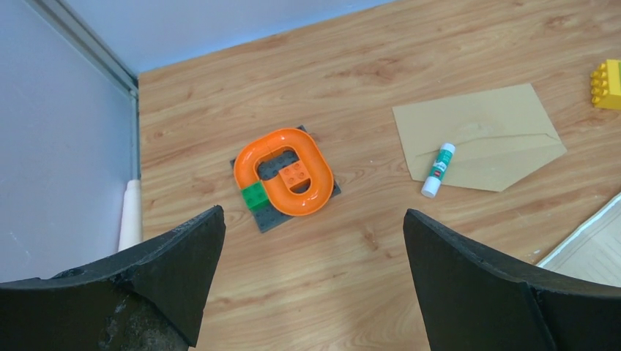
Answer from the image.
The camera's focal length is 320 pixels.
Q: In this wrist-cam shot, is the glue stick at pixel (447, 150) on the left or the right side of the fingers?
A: right
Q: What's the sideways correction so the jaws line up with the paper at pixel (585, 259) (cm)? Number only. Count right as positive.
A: 33.6
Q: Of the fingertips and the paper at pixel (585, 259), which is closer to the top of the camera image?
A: the fingertips
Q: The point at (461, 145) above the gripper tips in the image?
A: yes
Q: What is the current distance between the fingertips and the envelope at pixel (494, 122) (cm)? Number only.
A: 43.3
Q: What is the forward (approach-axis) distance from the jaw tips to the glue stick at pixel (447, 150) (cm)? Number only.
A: 23.1
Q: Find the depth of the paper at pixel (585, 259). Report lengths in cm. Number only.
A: 38.8
